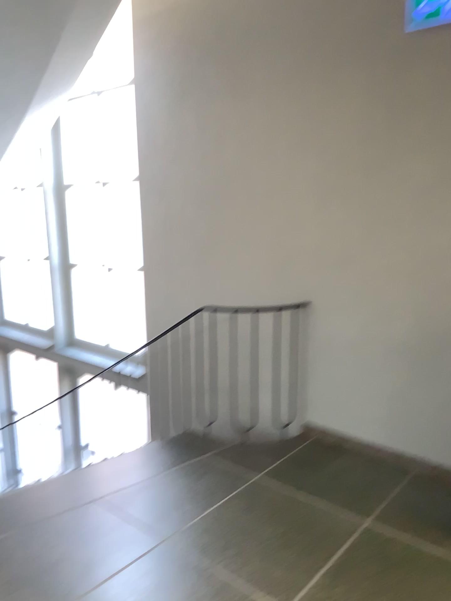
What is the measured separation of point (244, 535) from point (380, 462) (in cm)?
106

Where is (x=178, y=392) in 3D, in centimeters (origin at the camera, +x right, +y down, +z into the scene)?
(-41, 80, 431)

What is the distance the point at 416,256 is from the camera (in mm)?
2828

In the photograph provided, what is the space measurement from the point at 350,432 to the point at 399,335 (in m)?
0.75

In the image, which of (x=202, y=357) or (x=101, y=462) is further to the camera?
(x=202, y=357)

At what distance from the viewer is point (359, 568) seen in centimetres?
213

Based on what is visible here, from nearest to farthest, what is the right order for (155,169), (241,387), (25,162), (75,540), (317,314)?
1. (75,540)
2. (317,314)
3. (241,387)
4. (155,169)
5. (25,162)

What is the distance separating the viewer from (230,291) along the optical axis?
3.80 metres

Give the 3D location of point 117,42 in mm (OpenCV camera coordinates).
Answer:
(-921, -2169, 4234)

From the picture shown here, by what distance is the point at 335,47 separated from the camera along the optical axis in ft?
9.71

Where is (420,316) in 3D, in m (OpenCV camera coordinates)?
(1.11, 0.10, 2.86)

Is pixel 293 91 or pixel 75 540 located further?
pixel 293 91

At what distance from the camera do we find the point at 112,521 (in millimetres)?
2486

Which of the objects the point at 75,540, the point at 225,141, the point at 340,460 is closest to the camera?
the point at 75,540

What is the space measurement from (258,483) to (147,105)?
3032mm

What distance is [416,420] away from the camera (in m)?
2.97

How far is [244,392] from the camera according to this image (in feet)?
12.6

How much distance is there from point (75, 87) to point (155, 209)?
1222 millimetres

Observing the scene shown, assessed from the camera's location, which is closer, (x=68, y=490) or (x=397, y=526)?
(x=397, y=526)

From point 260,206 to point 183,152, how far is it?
869 millimetres

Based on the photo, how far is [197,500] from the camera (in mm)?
2652

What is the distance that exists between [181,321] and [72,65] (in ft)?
7.12

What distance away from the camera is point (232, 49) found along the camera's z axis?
3457mm
